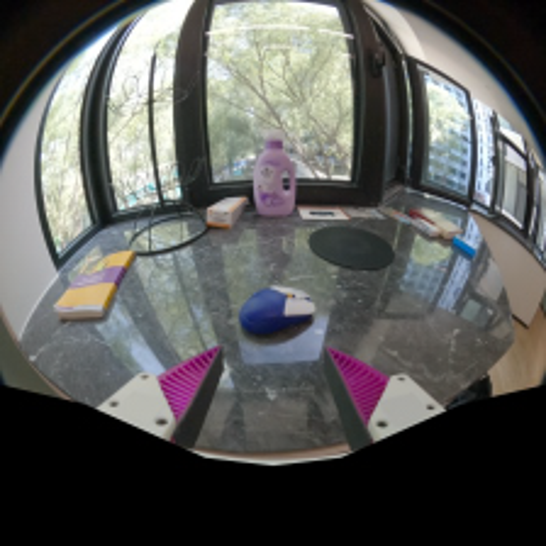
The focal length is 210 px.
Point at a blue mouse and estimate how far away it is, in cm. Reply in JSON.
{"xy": [269, 310], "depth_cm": 27.4}
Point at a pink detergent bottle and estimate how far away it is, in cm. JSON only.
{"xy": [269, 196], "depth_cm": 61.1}
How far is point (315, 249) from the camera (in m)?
0.474
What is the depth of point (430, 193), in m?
1.122
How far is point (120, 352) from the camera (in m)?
0.240
